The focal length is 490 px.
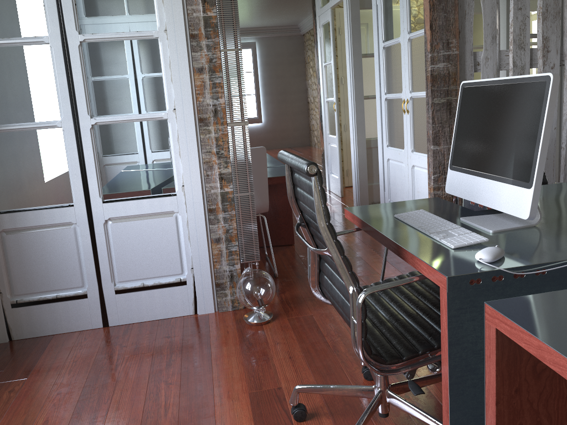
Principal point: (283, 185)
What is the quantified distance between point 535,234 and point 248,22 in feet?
34.3

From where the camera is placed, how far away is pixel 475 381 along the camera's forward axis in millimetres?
1287

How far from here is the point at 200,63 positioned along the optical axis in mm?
2645

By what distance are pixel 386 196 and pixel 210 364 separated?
8.39 feet

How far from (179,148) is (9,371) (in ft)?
4.54

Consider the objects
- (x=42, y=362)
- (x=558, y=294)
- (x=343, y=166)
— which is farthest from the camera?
(x=343, y=166)

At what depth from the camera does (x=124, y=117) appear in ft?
8.68

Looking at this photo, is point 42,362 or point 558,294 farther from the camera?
point 42,362

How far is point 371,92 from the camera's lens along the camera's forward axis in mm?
5200

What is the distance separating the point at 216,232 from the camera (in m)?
2.80

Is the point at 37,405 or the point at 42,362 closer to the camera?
the point at 37,405

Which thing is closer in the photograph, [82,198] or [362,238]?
[82,198]

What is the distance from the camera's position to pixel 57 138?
103 inches

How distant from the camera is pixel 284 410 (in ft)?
6.32

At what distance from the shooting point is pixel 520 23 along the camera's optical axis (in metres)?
2.88

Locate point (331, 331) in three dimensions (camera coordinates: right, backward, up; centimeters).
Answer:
(25, -254, -76)

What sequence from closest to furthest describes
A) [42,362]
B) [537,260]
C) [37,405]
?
[537,260], [37,405], [42,362]

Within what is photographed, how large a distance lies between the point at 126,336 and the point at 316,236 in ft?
4.96

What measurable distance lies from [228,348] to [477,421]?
140 cm

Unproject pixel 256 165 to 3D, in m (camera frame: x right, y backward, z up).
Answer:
(-0.17, -3.16, 0.13)

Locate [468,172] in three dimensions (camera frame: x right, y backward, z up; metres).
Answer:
(0.65, -1.72, 0.04)

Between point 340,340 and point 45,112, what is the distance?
193 cm

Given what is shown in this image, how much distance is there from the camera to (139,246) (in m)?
2.77
